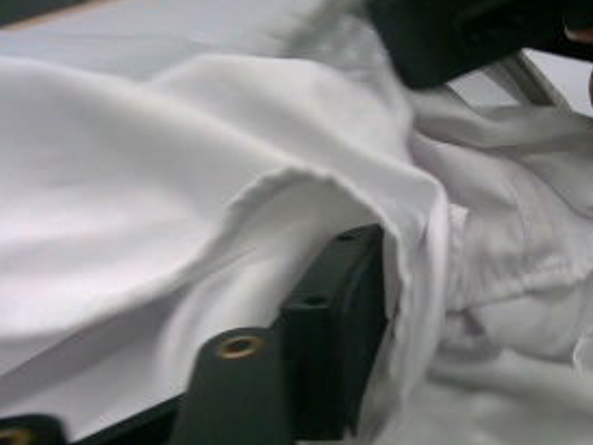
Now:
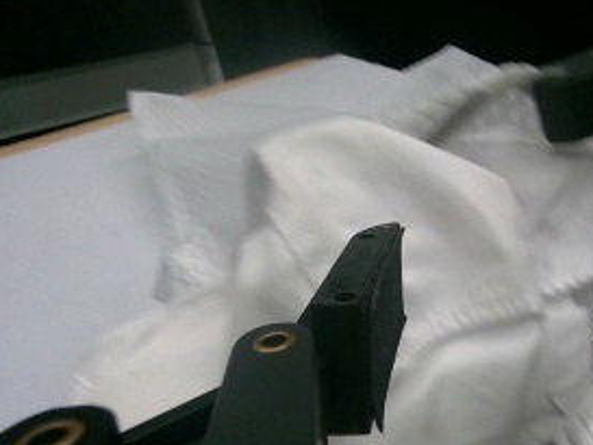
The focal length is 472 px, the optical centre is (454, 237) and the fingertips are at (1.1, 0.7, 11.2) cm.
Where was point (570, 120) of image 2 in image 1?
[424, 55]
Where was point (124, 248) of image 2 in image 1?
out of view
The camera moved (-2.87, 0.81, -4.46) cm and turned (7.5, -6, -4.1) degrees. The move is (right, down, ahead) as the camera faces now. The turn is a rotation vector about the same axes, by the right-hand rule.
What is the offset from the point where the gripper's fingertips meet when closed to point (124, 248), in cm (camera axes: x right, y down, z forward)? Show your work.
In image 1: out of view, so can't triangulate
Depth by eye ≈ 27.1 cm
Right of the camera ≈ -19.1 cm
Down from the camera ≈ 0.6 cm
Offset = (right, down, depth) − fingertips = (-19.1, 0.6, 27.1) − (1.1, 0.7, 11.2) = (-20.2, -0.1, 15.9) cm
Between the fingers? no
